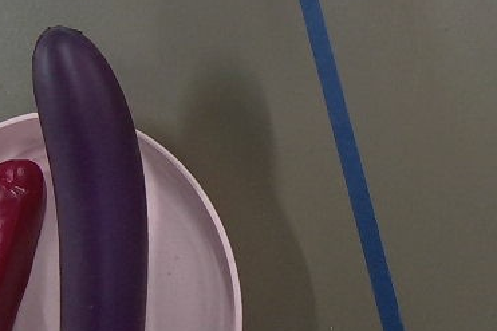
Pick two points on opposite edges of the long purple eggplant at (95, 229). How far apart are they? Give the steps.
Actual span ≈ 3.7 cm
Edge pixels: (59, 232), (147, 226)
Span in the image = √((147 − 59)² + (232 − 226)²) = 88 px
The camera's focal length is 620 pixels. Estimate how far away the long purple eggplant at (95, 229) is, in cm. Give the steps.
Depth = focal length × actual span / span in the image = 620 × 3.7 / 88 = 26.1 cm
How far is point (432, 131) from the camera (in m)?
0.304
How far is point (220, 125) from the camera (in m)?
0.329
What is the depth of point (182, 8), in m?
0.339
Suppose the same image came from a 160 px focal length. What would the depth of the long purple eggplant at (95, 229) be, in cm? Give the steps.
Depth = focal length × actual span / span in the image = 160 × 3.7 / 88 = 6.7 cm
